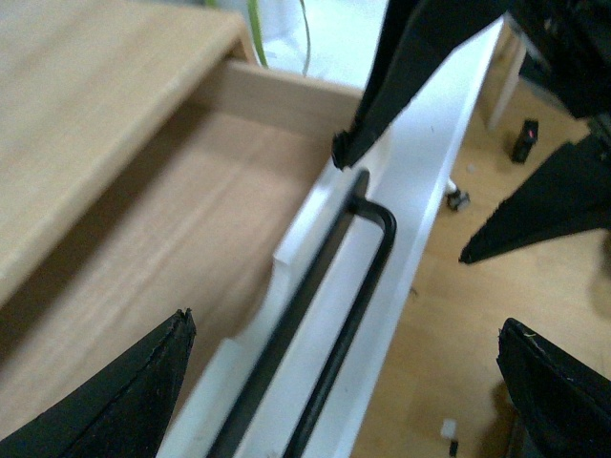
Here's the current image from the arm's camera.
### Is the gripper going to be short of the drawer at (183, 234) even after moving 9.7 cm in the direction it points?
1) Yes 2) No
1

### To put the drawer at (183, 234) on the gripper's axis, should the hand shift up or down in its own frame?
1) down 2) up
1

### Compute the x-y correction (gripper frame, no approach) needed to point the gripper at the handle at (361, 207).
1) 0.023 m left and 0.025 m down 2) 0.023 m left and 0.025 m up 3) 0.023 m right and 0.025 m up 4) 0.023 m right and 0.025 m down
4

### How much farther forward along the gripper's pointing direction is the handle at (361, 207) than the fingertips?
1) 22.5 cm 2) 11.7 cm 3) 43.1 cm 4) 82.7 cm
2

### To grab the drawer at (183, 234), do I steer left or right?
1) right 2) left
2

